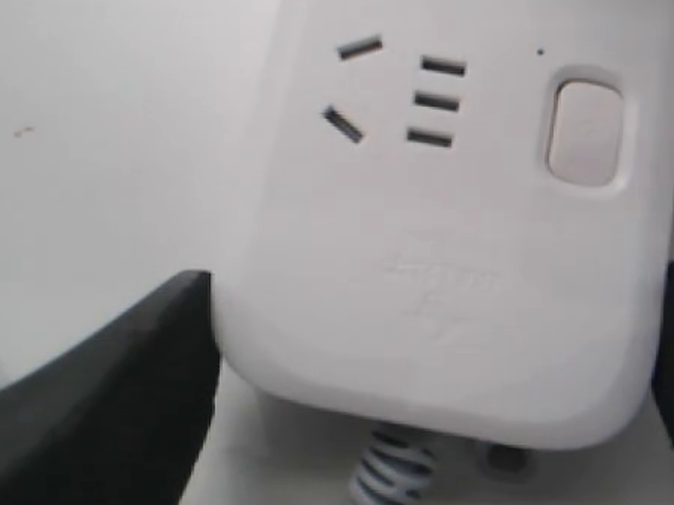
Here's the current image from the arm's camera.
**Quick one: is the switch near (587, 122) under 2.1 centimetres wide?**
yes

